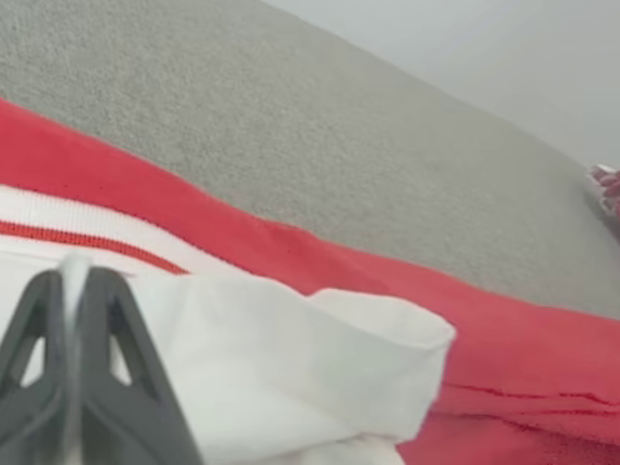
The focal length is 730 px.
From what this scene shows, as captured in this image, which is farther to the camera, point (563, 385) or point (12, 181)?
point (563, 385)

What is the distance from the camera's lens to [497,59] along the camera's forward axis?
839 mm

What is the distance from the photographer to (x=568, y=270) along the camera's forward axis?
0.44 m

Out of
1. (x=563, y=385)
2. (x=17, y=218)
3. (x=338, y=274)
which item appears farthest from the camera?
(x=563, y=385)

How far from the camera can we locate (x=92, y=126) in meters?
0.23

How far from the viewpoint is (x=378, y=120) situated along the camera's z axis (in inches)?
16.07

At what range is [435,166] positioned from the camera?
1.356 ft

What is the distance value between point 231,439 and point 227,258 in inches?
2.84

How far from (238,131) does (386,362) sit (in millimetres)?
153

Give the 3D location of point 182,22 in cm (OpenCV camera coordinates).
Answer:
(-5.6, -9.7, 33.6)

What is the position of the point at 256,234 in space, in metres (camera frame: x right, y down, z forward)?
(-0.016, 0.001, 0.226)

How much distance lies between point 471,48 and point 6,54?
0.66 m

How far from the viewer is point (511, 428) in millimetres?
278

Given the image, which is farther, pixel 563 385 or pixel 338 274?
pixel 563 385

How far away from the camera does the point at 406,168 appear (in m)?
0.39

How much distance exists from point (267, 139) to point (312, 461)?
0.541ft

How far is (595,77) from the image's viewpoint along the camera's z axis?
91.1 cm

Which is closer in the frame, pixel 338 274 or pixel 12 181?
pixel 12 181

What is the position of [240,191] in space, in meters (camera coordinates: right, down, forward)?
(-0.024, -0.014, 0.262)

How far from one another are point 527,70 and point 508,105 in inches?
1.69

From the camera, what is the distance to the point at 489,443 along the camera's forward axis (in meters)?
0.27

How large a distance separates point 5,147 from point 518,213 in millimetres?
336

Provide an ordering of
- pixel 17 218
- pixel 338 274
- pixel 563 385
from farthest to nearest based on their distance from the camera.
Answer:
1. pixel 563 385
2. pixel 338 274
3. pixel 17 218
